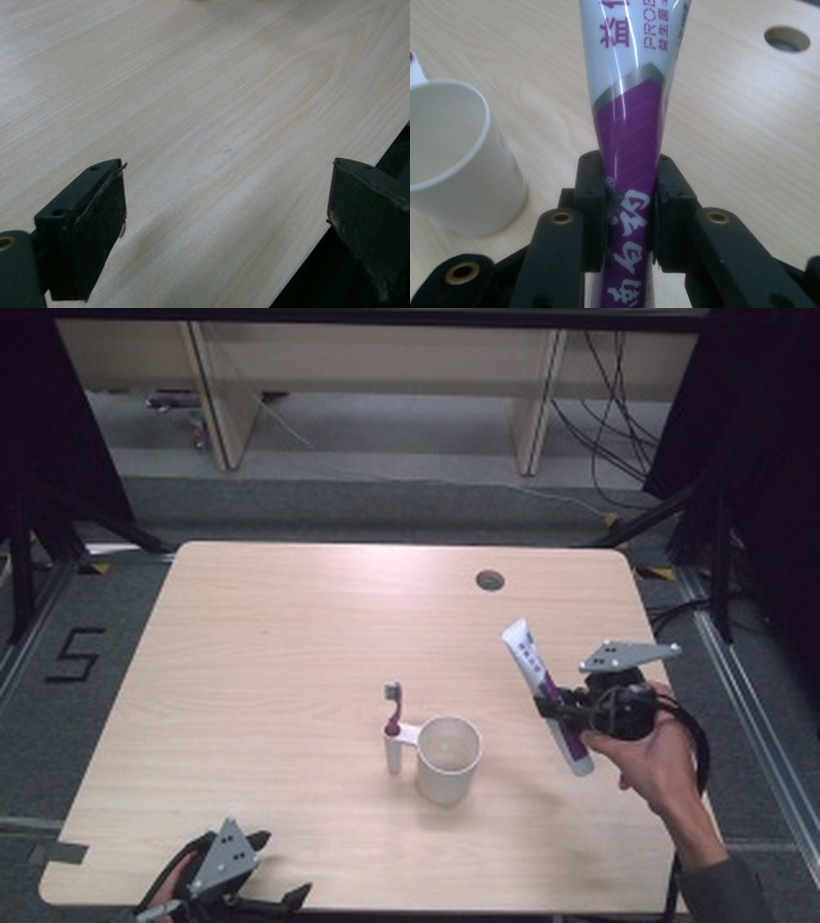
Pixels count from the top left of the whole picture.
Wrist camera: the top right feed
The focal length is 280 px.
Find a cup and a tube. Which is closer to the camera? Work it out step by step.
Cup: at (435, 159), depth: about 21.0 cm
Tube: at (627, 128), depth: about 7.8 cm
Comparison: 7.8 < 21.0
Closer: tube
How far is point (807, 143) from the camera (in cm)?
25.3
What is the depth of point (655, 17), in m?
0.074
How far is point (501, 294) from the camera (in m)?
0.062
